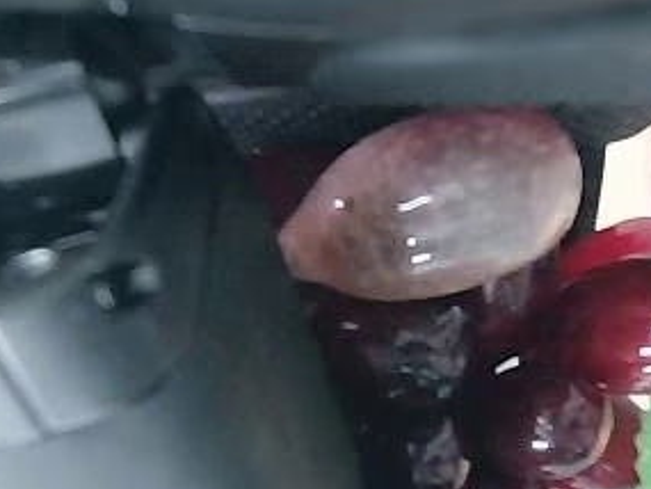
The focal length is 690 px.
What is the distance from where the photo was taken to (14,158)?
0.191 feet

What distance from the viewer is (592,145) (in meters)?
0.084

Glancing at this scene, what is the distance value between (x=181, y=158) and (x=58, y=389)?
0.021 meters

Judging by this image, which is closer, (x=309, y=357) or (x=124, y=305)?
(x=124, y=305)

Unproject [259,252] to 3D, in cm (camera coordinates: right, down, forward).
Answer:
(-0.6, 0.1, 6.7)

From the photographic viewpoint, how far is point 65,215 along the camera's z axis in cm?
5.8

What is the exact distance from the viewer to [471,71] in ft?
0.222

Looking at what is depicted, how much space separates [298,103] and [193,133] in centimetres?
1.9

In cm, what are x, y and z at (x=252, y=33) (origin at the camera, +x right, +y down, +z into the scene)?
(-0.6, -1.7, 6.2)

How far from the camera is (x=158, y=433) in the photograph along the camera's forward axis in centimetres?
5.5

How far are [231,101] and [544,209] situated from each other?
3.6cm

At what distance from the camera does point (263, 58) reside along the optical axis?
2.57 inches

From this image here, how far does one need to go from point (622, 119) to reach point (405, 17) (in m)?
0.034

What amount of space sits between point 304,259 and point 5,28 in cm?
3.9

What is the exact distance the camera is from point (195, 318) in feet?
0.181

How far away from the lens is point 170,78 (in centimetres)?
6.3

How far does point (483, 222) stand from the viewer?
7.8cm

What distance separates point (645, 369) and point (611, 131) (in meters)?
0.032

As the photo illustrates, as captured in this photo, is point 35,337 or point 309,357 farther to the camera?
point 309,357

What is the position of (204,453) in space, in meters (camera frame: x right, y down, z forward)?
(-0.011, 0.018, 0.058)
